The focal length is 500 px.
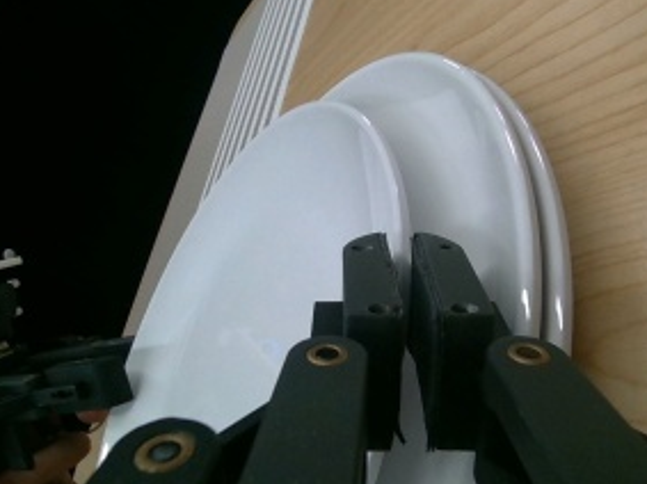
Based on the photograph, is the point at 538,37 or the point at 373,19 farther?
the point at 373,19

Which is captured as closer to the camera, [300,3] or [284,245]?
[284,245]

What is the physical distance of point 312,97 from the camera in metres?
0.297

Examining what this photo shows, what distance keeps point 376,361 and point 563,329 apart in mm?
31

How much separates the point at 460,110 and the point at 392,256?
0.145 ft

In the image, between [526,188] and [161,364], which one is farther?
[161,364]

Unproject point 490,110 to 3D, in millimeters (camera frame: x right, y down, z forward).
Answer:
(33, -26, 96)

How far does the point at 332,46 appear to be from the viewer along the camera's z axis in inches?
11.70

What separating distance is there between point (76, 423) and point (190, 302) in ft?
0.417

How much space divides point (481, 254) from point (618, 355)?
1.23 inches

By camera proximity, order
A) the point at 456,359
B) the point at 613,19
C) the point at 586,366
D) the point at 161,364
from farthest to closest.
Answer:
the point at 161,364 > the point at 613,19 > the point at 586,366 > the point at 456,359

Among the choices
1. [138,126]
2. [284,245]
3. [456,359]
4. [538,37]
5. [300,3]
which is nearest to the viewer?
[456,359]

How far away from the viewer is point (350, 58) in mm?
265

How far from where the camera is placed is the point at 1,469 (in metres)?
0.271

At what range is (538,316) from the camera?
77 mm

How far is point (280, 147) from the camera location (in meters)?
0.203

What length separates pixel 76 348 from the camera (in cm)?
28.9

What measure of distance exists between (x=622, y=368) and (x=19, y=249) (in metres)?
1.304

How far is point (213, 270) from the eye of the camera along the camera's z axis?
23.6cm

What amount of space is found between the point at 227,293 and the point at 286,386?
0.565 feet

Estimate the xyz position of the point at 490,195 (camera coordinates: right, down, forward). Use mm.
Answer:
(34, -10, 99)

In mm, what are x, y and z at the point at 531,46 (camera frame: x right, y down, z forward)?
(61, -57, 141)

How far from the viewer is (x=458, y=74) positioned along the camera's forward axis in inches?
4.62
